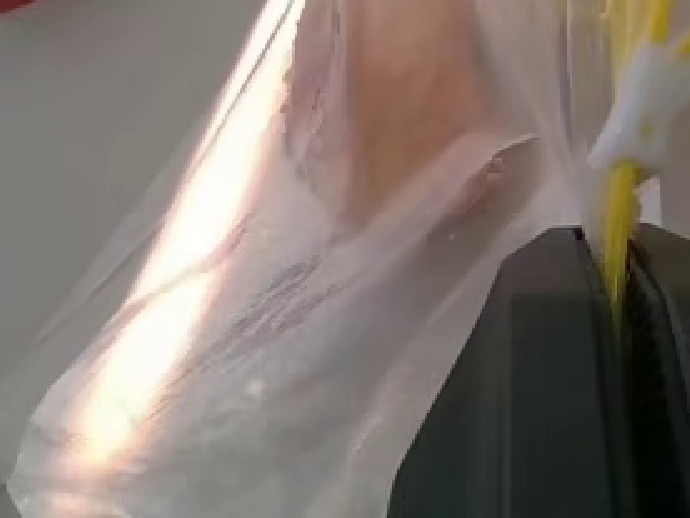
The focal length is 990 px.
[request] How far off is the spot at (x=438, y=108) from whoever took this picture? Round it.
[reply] 0.20 m
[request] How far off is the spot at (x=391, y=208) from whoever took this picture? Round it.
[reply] 0.21 m
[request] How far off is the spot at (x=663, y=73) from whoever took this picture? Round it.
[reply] 0.08 m
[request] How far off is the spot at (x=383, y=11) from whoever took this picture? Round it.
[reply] 0.21 m
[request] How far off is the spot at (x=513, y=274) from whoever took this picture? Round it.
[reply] 0.08 m
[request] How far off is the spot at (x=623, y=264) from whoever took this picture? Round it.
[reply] 0.08 m
